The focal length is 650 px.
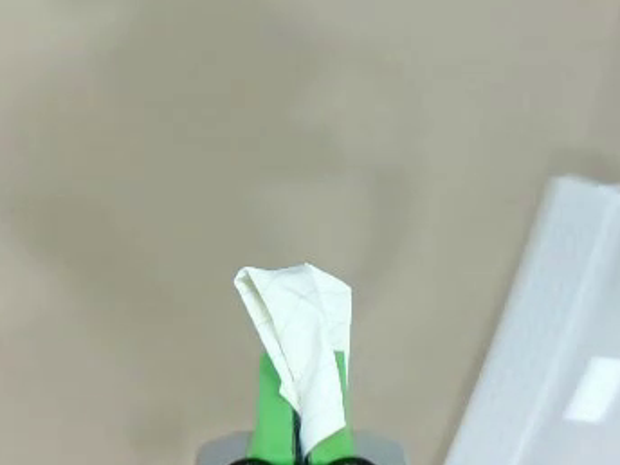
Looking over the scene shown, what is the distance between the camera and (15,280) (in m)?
0.317

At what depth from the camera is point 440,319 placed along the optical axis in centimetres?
37.2

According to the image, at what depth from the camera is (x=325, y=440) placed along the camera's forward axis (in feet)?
0.384

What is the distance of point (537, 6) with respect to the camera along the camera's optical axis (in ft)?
1.040

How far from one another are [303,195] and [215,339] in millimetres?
93

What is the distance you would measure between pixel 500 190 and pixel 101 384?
0.246 meters

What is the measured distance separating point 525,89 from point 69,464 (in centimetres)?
34.0

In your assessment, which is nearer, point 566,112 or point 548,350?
point 548,350

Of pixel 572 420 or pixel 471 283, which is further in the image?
pixel 572 420

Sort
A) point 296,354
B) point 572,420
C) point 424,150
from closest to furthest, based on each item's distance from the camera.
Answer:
point 296,354 → point 424,150 → point 572,420

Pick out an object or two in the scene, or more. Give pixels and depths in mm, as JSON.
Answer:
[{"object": "tabletop", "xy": [11, 33], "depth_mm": 276}]

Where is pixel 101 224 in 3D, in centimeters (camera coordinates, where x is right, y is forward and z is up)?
(-10.4, 31.6, 0.4)

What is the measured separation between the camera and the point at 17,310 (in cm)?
32.3

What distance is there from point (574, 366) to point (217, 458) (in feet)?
1.136

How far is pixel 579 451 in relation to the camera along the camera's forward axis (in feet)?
1.412

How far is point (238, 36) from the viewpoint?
0.297m

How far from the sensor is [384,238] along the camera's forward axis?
1.139 ft

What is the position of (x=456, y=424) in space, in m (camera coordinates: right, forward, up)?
(0.094, 0.402, -0.124)
